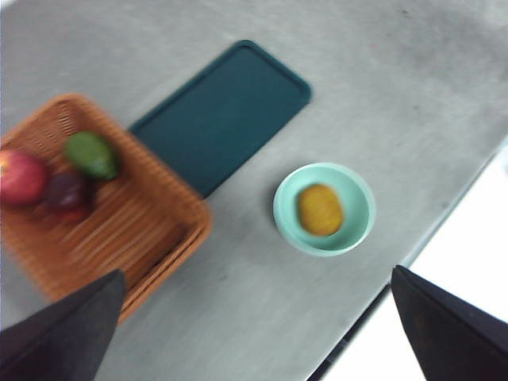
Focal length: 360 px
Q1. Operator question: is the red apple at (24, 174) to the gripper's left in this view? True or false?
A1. true

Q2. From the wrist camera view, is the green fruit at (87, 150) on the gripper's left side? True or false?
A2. true

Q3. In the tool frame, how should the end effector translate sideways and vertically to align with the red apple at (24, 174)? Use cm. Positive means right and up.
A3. -29.2, -6.6

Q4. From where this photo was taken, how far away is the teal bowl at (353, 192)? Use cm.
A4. 47.7

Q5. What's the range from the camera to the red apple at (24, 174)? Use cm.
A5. 44.6

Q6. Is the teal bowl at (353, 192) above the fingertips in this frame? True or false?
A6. true

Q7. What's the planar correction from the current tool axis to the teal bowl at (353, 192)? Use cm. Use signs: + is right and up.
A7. 12.3, -9.8

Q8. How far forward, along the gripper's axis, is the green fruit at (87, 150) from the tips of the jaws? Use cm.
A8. 35.0

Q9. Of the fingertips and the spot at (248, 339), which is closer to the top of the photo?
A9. the fingertips

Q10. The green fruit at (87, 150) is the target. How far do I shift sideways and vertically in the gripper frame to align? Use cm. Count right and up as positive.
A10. -22.3, -4.4

